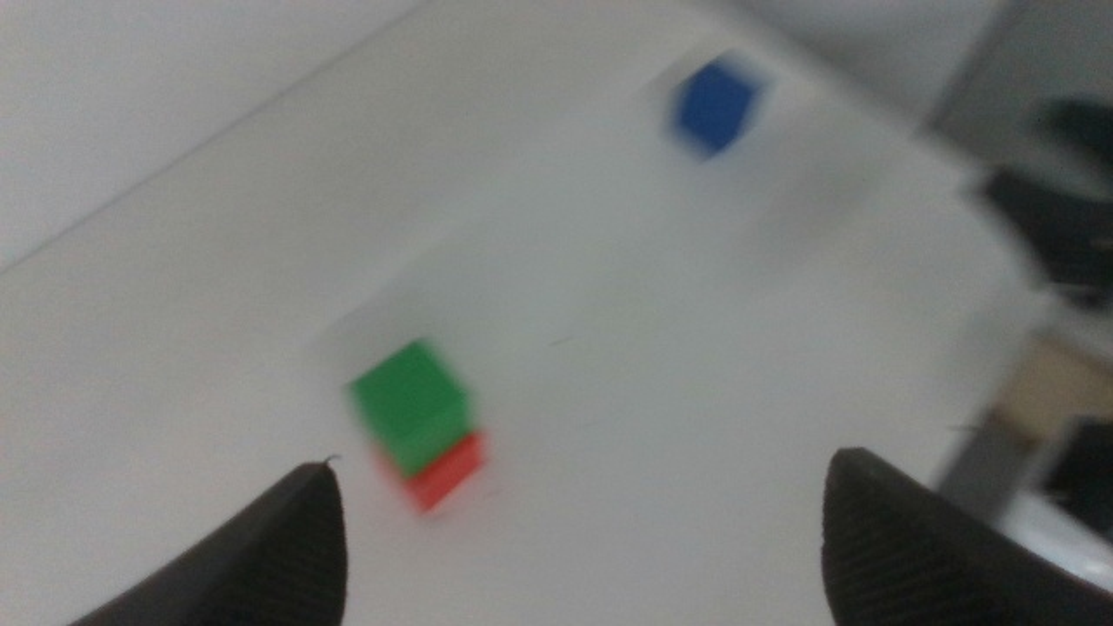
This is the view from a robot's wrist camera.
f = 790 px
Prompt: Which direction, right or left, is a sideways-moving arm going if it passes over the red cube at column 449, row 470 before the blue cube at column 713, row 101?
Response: Right

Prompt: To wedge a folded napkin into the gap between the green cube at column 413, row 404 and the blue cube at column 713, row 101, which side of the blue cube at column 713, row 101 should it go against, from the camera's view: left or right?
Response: Left

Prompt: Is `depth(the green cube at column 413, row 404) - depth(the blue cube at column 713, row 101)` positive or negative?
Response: Negative

